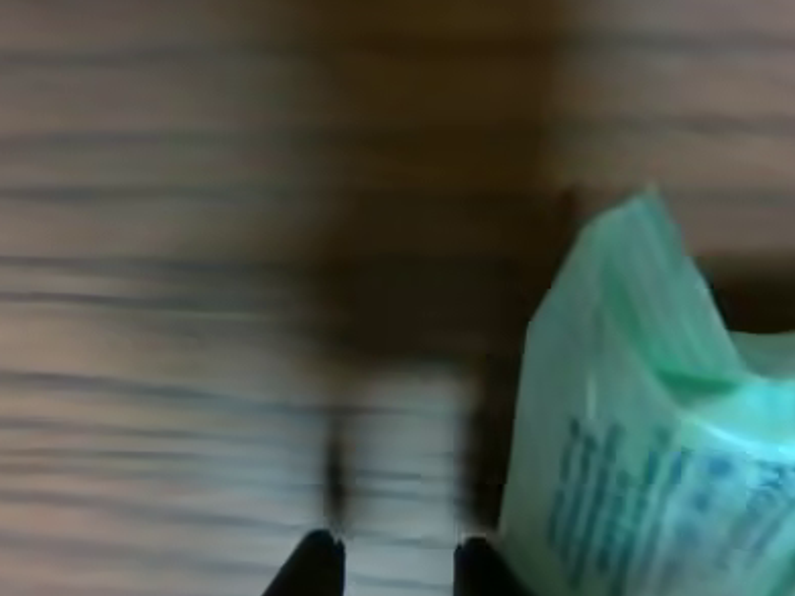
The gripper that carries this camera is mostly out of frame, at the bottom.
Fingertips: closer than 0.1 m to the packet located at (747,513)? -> yep
